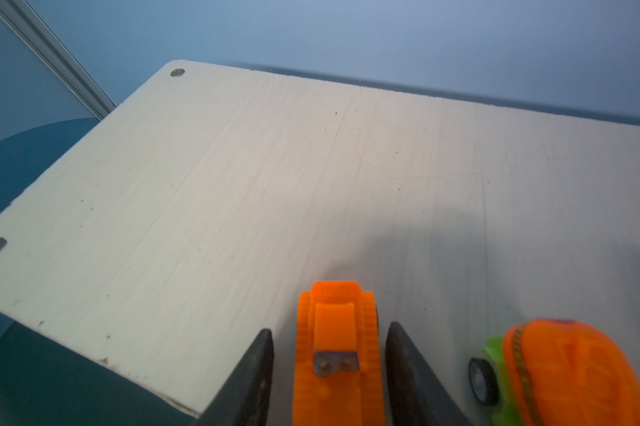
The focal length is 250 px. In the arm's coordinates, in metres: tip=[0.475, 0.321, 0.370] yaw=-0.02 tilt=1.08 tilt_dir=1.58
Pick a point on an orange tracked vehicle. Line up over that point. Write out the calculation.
Orange tracked vehicle: pixel (336, 358)
Going straight down, the gripper lands at: (320, 340)
Error right in the image ~ 0.006 m
Error up in the image ~ -0.007 m
Image right, in the arm's axes = (cos(yaw), sin(yaw)) = (cos(-0.02), sin(-0.02)) = (1.000, -0.020)
Image up, in the arm's axes = (-sin(yaw), cos(yaw)) = (0.020, 1.000)
Move = error right * image right + error up * image up = 0.006 * (1.000, -0.020) + (-0.007) * (0.020, 1.000) = (0.006, -0.007) m
Target = tip + move = (0.475, 0.321) + (0.006, -0.007) = (0.481, 0.314) m
Distance to move = sqrt(0.006**2 + (-0.007)**2) = 0.009 m
Lined up to begin with (within 0.02 m)? 0.009 < 0.02, so yes
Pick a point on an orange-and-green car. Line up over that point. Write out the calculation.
Orange-and-green car: pixel (577, 380)
Going straight down, the gripper lands at: (320, 340)
Error right in the image ~ 0.064 m
Error up in the image ~ -0.013 m
Image right, in the arm's axes = (cos(yaw), sin(yaw)) = (cos(-0.02), sin(-0.02)) = (1.000, -0.020)
Image up, in the arm's axes = (-sin(yaw), cos(yaw)) = (0.020, 1.000)
Move = error right * image right + error up * image up = 0.064 * (1.000, -0.020) + (-0.013) * (0.020, 1.000) = (0.064, -0.014) m
Target = tip + move = (0.475, 0.321) + (0.064, -0.014) = (0.539, 0.307) m
Distance to move = sqrt(0.064**2 + (-0.014)**2) = 0.066 m
Lined up to begin with (within 0.02 m)? 0.066 >= 0.02, so no
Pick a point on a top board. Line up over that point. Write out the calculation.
Top board: pixel (313, 170)
Going straight down, the gripper lands at: (320, 340)
Error right in the image ~ -0.004 m
Error up in the image ~ 0.083 m
Image right, in the arm's axes = (cos(yaw), sin(yaw)) = (cos(-0.02), sin(-0.02)) = (1.000, -0.020)
Image up, in the arm's axes = (-sin(yaw), cos(yaw)) = (0.020, 1.000)
Move = error right * image right + error up * image up = -0.004 * (1.000, -0.020) + 0.083 * (0.020, 1.000) = (-0.002, 0.083) m
Target = tip + move = (0.475, 0.321) + (-0.002, 0.083) = (0.473, 0.404) m
Distance to move = sqrt((-0.002)**2 + 0.083**2) = 0.083 m
Lined up to begin with (within 0.02 m)? 0.083 >= 0.02, so no
